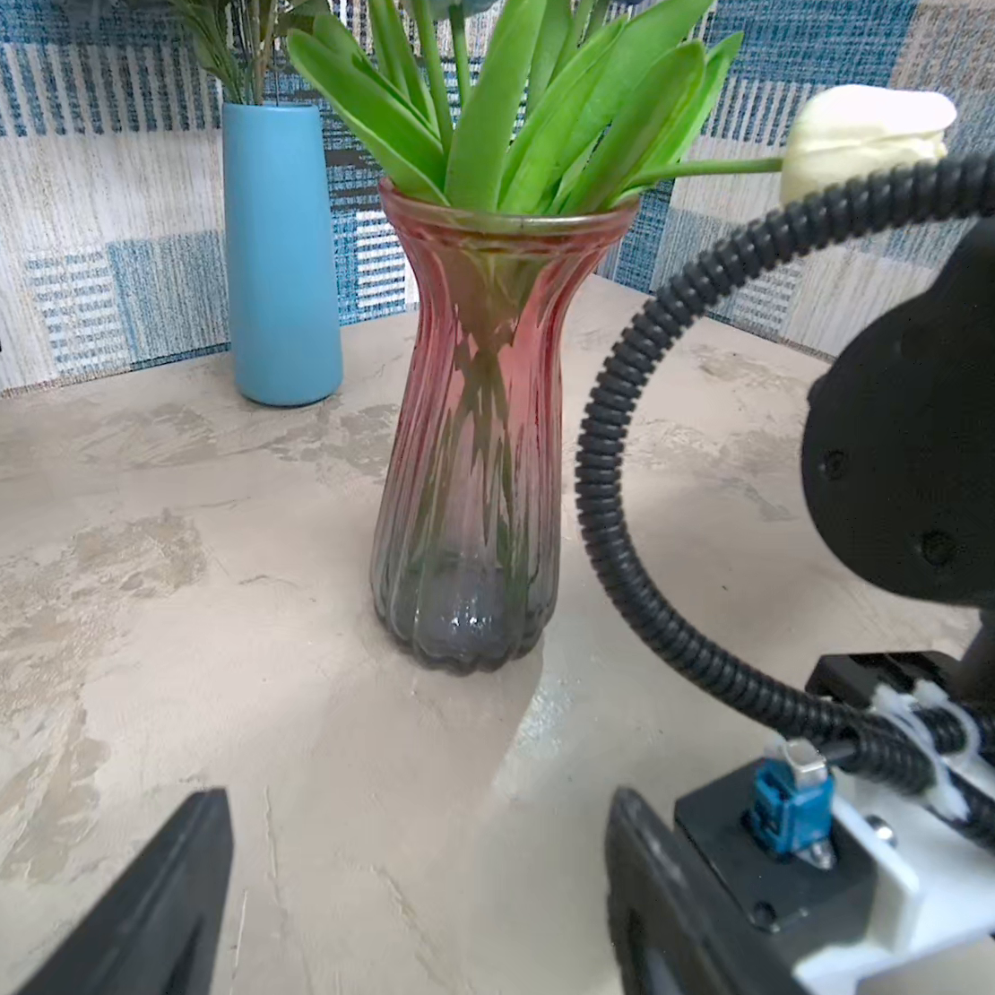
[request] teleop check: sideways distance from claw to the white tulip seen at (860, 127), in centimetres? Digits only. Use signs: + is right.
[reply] 13.5
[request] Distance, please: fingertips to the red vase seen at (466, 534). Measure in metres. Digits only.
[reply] 0.181
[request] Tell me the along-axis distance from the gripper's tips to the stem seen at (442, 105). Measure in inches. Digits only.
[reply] 6.4
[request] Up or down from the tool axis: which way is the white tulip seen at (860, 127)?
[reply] up
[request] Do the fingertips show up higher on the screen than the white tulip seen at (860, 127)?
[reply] no
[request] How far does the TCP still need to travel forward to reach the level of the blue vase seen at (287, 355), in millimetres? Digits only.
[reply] 436
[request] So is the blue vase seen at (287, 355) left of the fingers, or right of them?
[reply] left
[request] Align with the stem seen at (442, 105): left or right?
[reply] right
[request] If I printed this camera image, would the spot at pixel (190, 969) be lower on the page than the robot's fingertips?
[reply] yes
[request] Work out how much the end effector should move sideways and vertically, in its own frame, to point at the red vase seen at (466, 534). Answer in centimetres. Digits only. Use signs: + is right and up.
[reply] 2.7, -5.5
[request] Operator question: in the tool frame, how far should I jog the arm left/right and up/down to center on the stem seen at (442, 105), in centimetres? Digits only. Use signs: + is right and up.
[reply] 1.3, 10.1
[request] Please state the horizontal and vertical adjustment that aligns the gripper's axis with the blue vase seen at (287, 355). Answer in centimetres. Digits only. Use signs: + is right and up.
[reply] -9.9, -5.3
